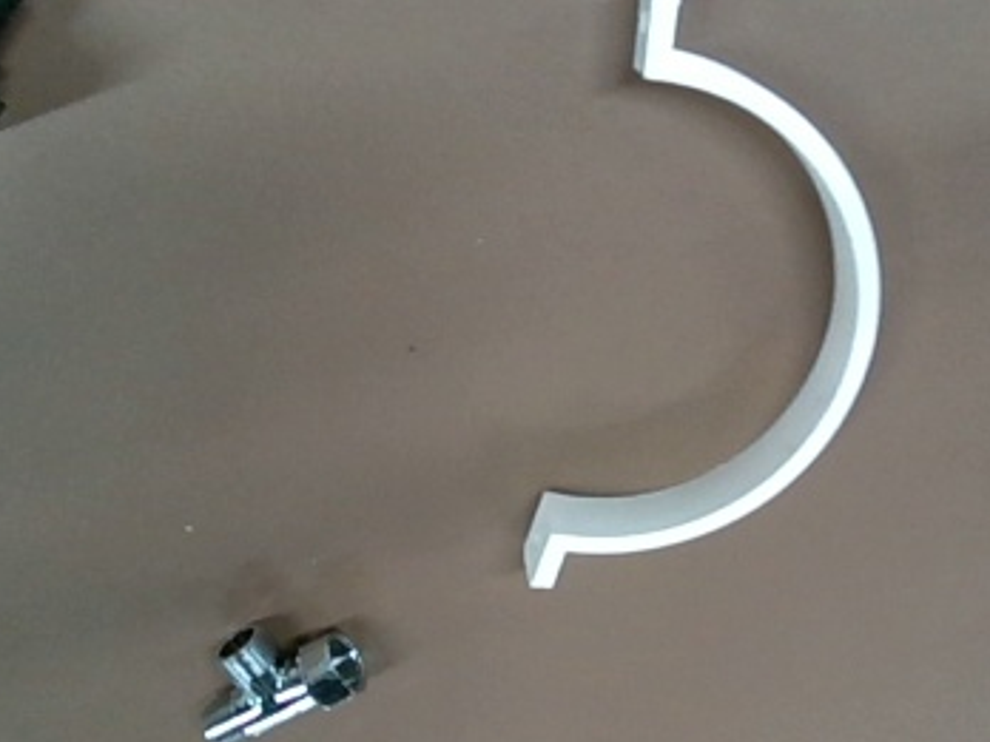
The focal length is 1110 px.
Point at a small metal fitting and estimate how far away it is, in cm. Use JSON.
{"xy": [317, 672], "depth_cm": 38.1}
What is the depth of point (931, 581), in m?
0.416
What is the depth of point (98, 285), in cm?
33.2
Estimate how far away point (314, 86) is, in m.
0.314
